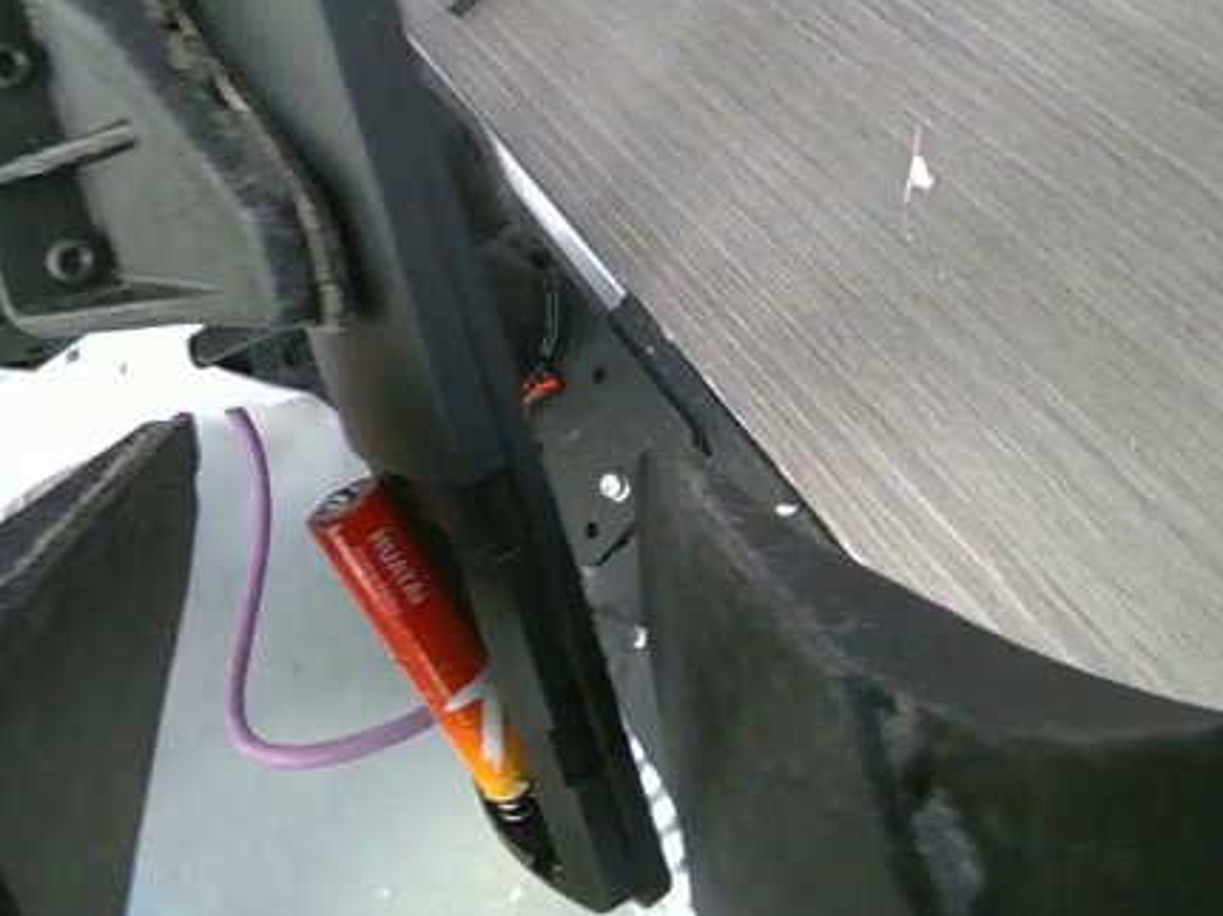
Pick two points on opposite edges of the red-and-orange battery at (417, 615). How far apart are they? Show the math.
Physical span ≈ 4.2 cm
Edges: (337, 492), (528, 785)
Span in pixels = sqrt((528 - 337)^2 + (785 - 492)^2) = 350 px
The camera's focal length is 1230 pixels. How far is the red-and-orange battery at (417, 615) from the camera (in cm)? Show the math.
Distance = focal length * physical span / span in pixels = 1230 * 4.2 / 350 = 14.8 cm
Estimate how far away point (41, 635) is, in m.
0.09
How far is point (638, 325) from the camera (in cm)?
45.7
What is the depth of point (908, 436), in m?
0.38
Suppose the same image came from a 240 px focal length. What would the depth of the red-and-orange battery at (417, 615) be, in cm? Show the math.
Distance = focal length * physical span / span in pixels = 240 * 4.2 / 350 = 2.9 cm
